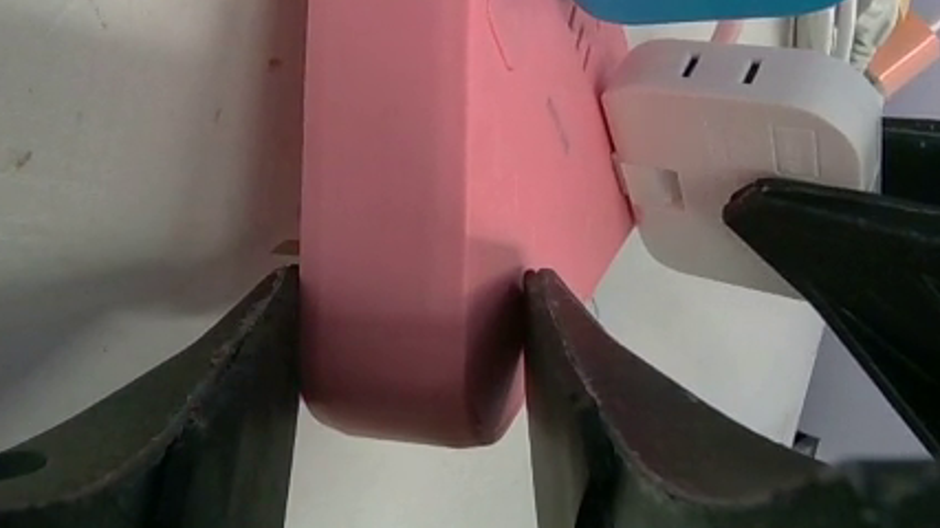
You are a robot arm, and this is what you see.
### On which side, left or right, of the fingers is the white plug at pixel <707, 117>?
Right

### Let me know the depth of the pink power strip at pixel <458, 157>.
0.129 m

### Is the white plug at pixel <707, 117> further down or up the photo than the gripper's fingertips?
Up

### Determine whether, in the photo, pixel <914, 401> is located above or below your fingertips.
Below

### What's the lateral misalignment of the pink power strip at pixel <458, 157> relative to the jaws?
Right: 0.007 m

